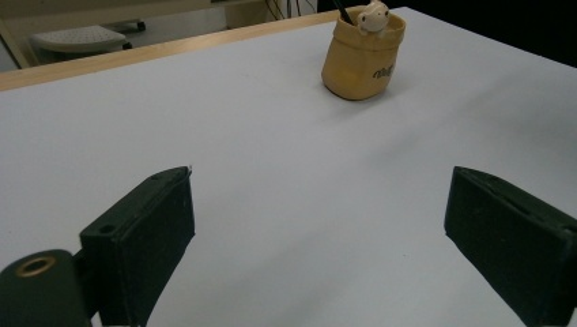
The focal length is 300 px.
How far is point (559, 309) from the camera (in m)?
0.061
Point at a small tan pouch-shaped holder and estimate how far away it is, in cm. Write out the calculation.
Position in the image: (361, 55)
Opposite edges: (329, 45), (393, 63)
Size in pixels = sqrt((393 - 329)^2 + (63 - 45)^2) = 66 px
True size: about 7.3 cm
Depth = focal length * true size / size in pixels = 300 * 7.3 / 66 = 33.2 cm
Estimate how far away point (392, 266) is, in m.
0.195
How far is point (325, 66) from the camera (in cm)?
34.0
